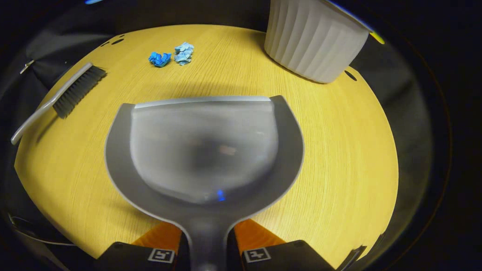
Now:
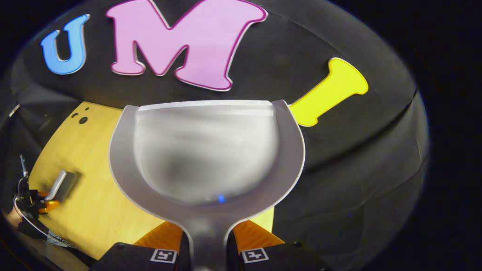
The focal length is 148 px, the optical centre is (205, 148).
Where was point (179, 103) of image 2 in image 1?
moved
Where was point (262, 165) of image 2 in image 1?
moved
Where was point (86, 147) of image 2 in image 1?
[91, 106]
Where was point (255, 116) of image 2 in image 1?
moved
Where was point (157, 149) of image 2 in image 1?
moved
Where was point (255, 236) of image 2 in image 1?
on the gripper
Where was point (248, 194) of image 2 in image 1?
moved
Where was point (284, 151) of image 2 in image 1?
moved
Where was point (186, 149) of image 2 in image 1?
moved
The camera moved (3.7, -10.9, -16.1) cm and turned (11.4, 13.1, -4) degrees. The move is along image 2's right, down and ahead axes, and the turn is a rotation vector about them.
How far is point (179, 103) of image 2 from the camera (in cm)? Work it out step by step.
In image 1: it moved, so can't triangulate
Depth by eye ≈ 17.8 cm
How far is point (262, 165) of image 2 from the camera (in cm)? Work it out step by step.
In image 1: it moved, so can't triangulate
Depth by eye ≈ 15.7 cm
